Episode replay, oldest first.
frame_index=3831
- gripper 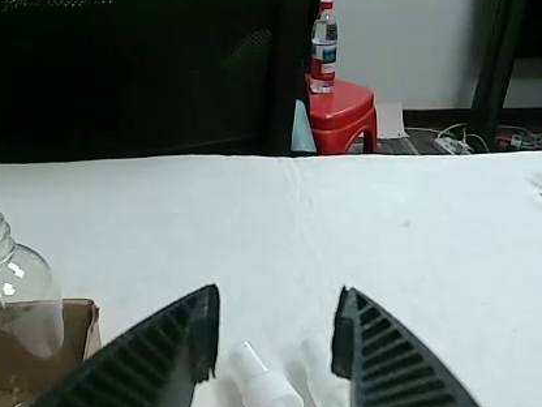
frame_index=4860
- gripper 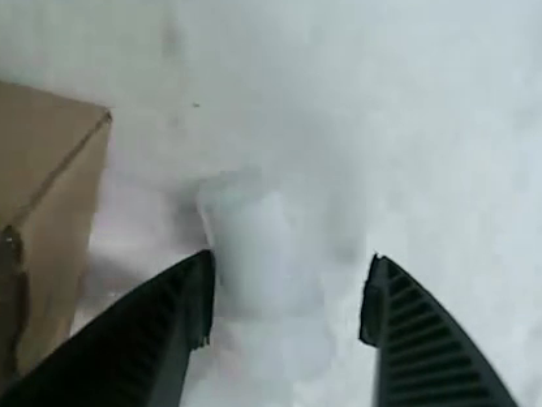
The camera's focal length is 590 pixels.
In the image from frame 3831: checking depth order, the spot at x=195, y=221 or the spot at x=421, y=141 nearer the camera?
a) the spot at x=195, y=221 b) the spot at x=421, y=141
a
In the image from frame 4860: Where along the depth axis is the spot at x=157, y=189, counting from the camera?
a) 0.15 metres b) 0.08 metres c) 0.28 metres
a
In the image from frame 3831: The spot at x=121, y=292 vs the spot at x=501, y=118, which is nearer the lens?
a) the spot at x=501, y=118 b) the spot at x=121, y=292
b
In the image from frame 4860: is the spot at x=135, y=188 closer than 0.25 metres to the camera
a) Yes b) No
a
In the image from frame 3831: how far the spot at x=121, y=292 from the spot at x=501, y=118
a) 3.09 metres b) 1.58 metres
b
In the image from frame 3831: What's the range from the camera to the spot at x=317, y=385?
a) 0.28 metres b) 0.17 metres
a
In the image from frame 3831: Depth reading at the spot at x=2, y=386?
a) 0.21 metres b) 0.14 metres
a
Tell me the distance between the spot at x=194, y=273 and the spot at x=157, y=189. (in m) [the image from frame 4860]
0.03 metres
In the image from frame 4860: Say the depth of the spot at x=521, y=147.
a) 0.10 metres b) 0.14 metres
b
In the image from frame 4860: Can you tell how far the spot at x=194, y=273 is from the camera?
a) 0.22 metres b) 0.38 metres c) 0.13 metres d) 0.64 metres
c
